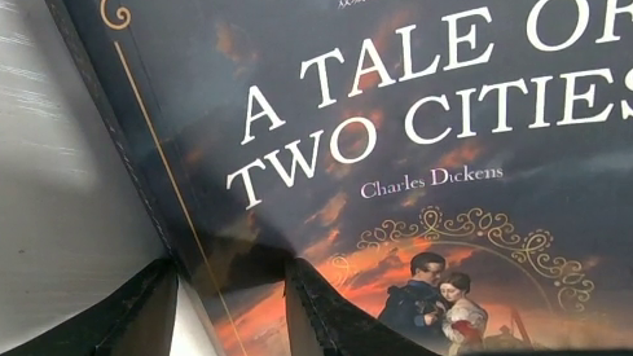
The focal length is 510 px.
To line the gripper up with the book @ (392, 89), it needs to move 3.8 centimetres to the right.
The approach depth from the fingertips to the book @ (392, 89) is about 1.0 centimetres.
